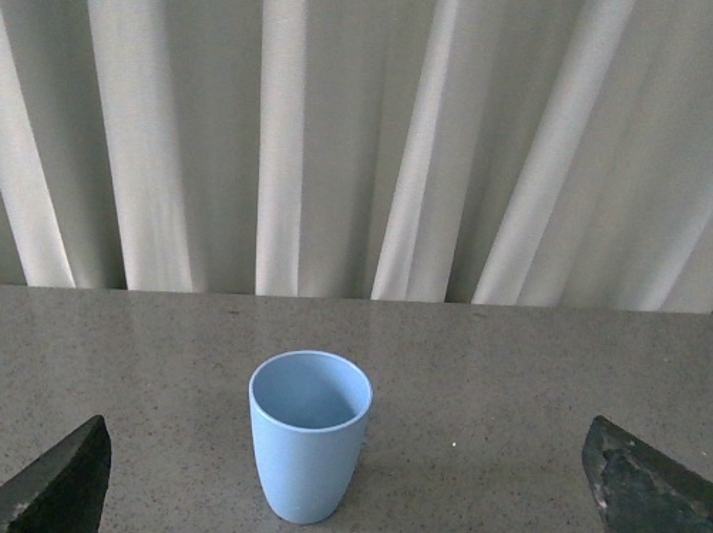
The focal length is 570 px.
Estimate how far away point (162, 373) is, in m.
0.542
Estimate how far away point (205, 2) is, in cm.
52.0
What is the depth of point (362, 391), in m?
0.372
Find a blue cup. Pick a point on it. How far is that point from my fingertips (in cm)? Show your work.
Where the fingertips would meet: at (338, 438), depth ≈ 10.2 cm
Blue cup: at (309, 395), depth ≈ 40.9 cm
Ahead = object depth - fingertip depth = 40.9 - 10.2 = 30.7 cm
Right of the fingertips ≈ 0.6 cm
Down from the fingertips ≈ 3.4 cm
Total distance = √(ahead² + right² + down²) = √(30.7² + 0.6² + 3.4²) = 30.9 cm
